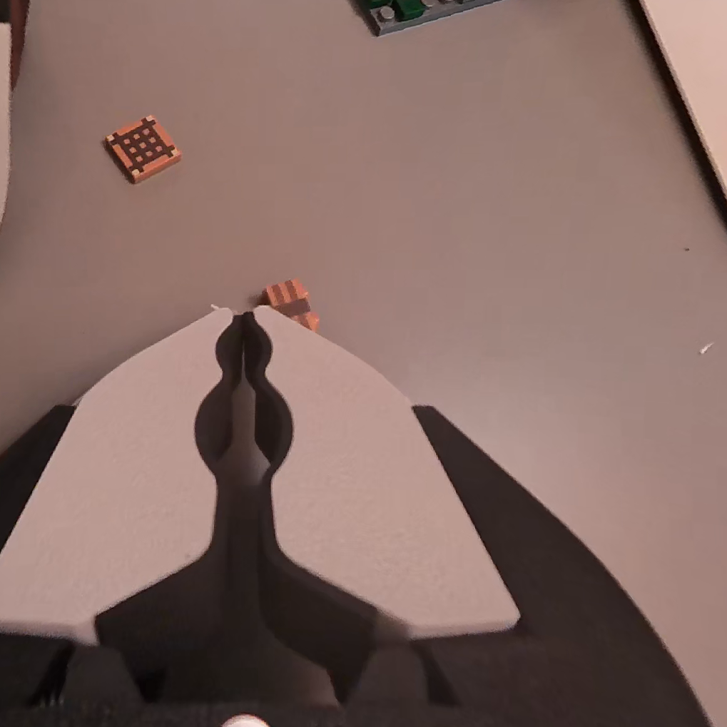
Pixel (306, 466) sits 8.4 cm from the camera.
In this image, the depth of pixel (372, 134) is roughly 18.2 cm.
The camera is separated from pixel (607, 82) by 21.8 cm.
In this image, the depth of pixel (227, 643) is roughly 13.1 cm.
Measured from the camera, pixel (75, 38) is 15.6 cm away.
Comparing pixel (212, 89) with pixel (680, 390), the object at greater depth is pixel (680, 390).
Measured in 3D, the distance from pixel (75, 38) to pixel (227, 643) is 17.4 cm.
